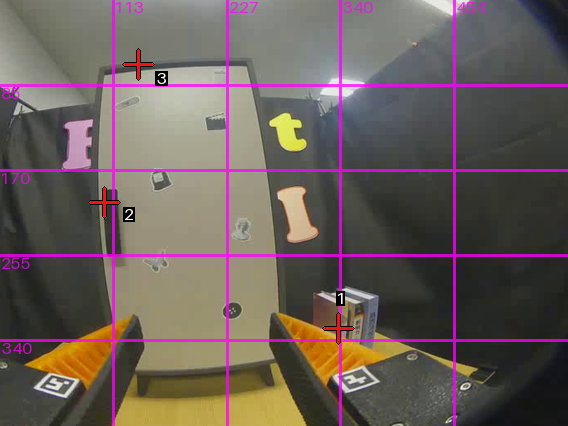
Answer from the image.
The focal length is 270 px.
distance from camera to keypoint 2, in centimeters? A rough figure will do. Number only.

39

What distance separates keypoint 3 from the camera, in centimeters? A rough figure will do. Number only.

43

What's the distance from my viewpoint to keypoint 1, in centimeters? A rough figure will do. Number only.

56

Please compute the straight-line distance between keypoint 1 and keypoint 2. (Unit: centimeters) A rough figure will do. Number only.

59

